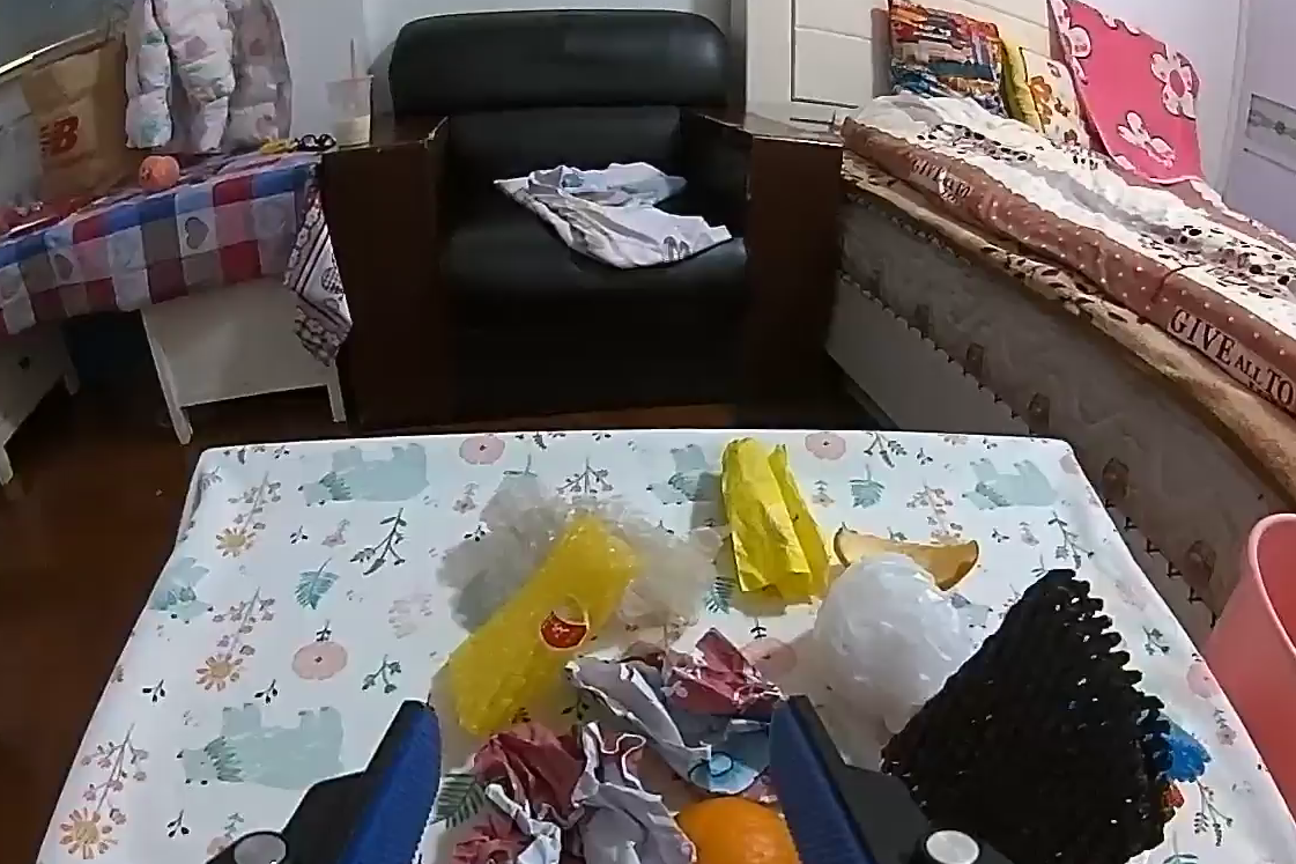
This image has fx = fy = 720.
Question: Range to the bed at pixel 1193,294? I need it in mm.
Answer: 571 millimetres

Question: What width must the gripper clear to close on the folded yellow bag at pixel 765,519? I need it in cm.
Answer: 4.0 centimetres

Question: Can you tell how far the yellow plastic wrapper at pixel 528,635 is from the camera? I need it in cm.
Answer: 23.3 centimetres

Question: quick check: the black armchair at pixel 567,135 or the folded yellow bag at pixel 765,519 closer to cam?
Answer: The folded yellow bag

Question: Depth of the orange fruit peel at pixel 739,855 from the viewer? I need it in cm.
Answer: 18.4 centimetres

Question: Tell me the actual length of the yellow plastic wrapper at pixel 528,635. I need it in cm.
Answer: 8.7 centimetres

